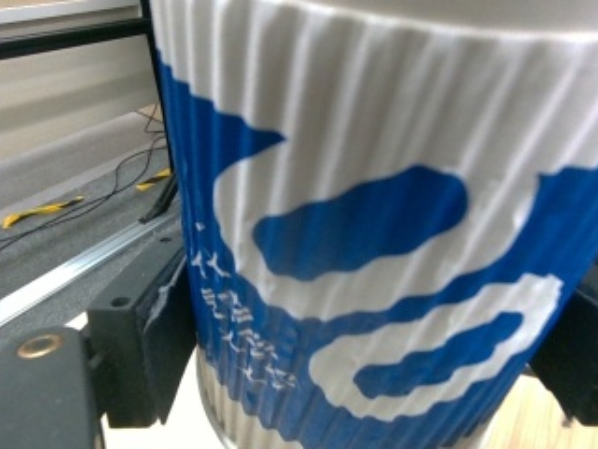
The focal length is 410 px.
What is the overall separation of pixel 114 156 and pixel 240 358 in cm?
212.4

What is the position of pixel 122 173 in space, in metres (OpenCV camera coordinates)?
(-0.809, -0.236, 1.882)

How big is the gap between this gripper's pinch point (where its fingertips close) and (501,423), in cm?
45.5

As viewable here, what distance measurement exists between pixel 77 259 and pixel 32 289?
0.167 m

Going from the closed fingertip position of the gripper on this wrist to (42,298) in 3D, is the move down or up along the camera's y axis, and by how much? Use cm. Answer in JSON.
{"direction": "down", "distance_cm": 22.4}

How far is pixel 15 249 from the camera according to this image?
1.449m

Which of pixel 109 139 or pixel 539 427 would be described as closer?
pixel 539 427

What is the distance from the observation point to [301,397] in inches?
2.56

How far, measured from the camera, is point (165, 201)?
1.674m

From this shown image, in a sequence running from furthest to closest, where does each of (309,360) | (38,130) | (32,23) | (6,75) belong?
1. (38,130)
2. (6,75)
3. (32,23)
4. (309,360)

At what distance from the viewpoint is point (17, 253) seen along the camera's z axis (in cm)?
143.4

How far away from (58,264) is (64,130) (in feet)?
1.803

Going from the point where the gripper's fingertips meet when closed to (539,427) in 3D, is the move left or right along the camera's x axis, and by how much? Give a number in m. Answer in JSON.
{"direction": "right", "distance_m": 0.259}

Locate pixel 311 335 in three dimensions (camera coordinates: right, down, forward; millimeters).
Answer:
(2, 16, 58)

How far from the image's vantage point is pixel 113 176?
185.0 centimetres

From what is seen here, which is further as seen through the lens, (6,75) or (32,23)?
(6,75)

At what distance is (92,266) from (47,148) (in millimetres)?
812

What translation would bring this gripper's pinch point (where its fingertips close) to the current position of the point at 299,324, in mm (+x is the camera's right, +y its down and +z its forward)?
(-13, 7, -55)

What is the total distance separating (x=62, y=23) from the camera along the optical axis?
129.7cm

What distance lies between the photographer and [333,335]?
0.189ft

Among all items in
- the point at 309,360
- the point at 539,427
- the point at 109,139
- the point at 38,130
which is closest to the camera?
the point at 309,360

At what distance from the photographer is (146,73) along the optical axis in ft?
5.777

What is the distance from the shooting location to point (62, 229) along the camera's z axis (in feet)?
5.084

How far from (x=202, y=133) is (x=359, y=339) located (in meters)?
0.035

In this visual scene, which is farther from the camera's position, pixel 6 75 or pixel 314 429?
pixel 6 75

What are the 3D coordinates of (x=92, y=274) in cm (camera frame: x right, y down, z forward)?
(-70.1, 16.8, 139.4)
